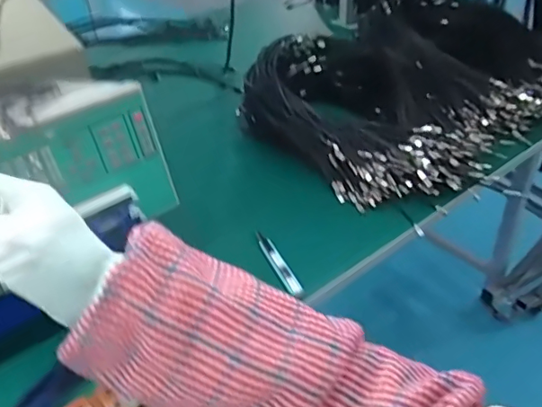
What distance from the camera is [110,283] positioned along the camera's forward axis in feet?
0.944

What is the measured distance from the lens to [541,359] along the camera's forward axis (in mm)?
1516

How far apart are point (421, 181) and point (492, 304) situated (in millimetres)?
844

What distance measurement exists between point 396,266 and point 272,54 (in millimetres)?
917

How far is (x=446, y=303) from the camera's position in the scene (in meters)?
1.547

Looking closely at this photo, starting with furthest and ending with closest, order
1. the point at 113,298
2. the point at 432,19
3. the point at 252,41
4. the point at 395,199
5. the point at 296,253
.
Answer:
the point at 252,41 > the point at 432,19 > the point at 296,253 > the point at 395,199 > the point at 113,298

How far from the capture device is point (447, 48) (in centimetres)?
121.3

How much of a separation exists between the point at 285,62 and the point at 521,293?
100.0 centimetres

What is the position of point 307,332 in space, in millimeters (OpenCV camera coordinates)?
(23, 79, 314)

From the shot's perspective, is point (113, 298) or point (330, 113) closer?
point (113, 298)

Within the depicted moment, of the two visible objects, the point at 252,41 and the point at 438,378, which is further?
the point at 252,41

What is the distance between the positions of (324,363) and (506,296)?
1365 millimetres

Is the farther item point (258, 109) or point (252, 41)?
point (252, 41)

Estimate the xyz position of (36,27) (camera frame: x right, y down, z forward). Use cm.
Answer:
(-45.7, -34.4, 103.7)

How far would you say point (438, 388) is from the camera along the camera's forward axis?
0.308 m

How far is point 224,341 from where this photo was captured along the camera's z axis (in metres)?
0.295

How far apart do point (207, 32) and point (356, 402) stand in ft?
4.526

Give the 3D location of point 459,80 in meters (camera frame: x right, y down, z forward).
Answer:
(0.360, -0.235, 0.973)

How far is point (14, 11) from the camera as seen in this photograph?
1.046 metres

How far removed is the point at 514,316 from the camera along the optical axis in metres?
1.508

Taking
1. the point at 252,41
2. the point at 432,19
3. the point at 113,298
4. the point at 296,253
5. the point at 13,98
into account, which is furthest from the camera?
the point at 252,41

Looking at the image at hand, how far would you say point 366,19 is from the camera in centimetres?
109.6

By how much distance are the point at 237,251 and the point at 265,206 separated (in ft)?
0.369
